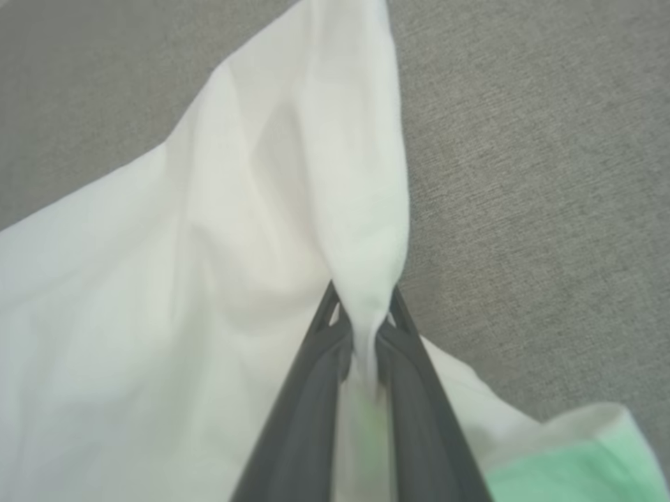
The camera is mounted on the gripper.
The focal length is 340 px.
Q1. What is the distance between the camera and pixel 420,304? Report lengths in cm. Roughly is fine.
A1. 13

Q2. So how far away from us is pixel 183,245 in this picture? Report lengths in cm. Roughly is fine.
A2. 16

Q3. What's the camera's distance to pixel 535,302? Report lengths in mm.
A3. 118

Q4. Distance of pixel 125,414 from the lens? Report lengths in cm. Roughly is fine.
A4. 16

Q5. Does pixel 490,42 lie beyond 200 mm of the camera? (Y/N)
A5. N

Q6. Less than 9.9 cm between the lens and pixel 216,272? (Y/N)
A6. N

